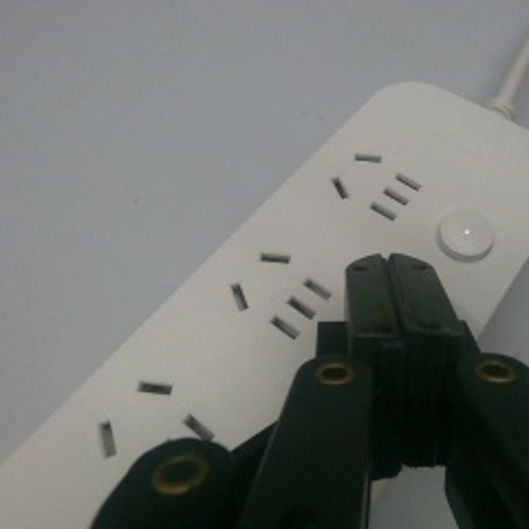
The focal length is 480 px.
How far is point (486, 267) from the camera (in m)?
0.123
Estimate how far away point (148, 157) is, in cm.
18.1
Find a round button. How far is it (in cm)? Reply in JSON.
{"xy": [466, 234], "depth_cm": 12.6}
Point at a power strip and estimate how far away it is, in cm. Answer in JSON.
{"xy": [433, 184], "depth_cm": 13.6}
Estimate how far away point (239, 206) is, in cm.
17.1
